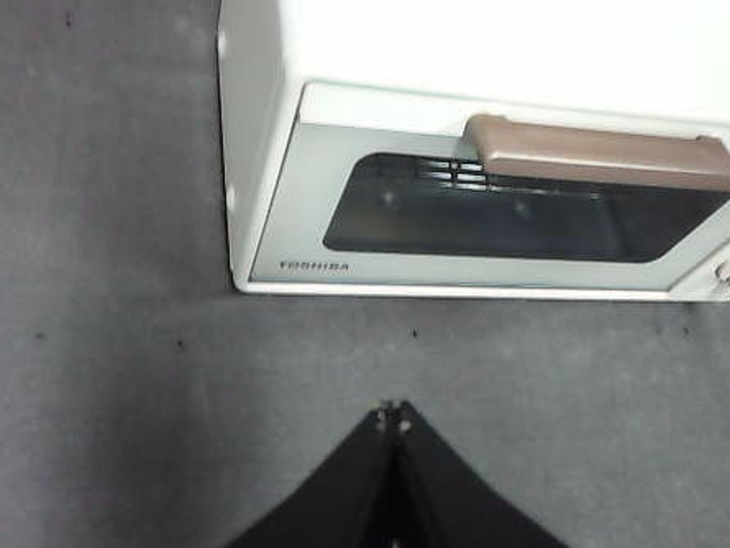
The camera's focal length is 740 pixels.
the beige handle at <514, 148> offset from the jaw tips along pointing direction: 21.0 centimeters
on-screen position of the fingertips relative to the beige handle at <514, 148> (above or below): Below
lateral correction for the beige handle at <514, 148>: Right
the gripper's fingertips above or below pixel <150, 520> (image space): Above
